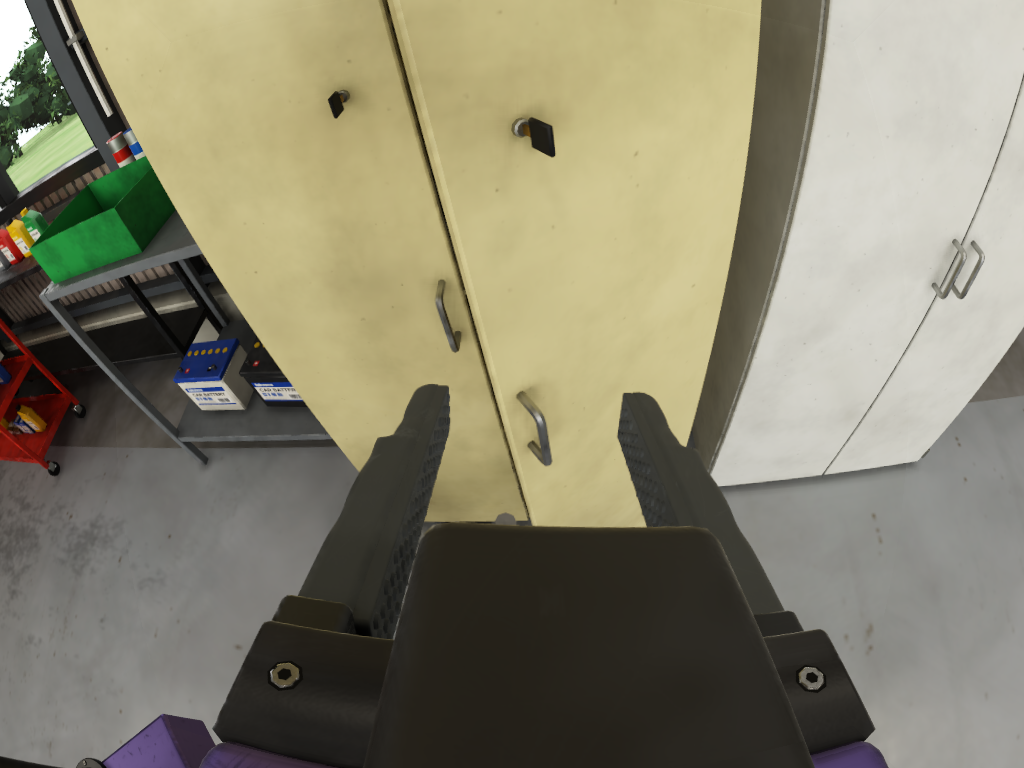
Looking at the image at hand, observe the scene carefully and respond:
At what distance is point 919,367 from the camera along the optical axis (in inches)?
36.59

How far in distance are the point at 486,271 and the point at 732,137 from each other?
338mm

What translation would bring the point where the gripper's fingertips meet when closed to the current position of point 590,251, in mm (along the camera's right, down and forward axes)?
(71, -142, 323)

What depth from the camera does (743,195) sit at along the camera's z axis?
878 millimetres

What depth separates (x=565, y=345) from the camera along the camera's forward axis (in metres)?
0.569

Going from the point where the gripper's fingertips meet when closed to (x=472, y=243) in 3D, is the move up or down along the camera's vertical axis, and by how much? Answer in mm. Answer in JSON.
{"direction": "up", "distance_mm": 125}

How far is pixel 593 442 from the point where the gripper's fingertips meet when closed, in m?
0.624

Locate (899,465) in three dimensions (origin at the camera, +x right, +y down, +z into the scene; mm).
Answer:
(1291, 271, 1324)

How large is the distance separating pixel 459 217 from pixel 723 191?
36.1 centimetres

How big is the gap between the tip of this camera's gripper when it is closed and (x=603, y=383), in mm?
519

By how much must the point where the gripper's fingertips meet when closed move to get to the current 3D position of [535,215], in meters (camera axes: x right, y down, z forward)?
(0.013, -0.155, 0.254)

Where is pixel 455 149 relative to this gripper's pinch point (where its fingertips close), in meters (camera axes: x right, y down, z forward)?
(-0.049, -0.179, 0.170)

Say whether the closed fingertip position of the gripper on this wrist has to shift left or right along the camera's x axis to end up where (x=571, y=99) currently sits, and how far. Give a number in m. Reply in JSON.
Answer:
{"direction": "right", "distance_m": 0.040}

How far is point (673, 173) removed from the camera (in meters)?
0.482

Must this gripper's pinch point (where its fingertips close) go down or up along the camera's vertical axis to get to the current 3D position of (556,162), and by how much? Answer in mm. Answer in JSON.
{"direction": "up", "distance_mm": 195}

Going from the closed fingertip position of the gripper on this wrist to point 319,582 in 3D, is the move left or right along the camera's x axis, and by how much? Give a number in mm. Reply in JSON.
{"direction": "left", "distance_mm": 41}

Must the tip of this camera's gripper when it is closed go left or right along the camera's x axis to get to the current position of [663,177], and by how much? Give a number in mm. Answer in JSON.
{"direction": "right", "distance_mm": 149}

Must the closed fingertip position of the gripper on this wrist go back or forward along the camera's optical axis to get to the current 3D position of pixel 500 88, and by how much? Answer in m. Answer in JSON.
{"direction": "forward", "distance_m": 0.154}

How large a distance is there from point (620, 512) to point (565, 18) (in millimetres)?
994

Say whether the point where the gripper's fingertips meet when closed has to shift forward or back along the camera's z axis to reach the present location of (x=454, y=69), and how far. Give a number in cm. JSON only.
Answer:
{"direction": "forward", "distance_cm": 12.7}
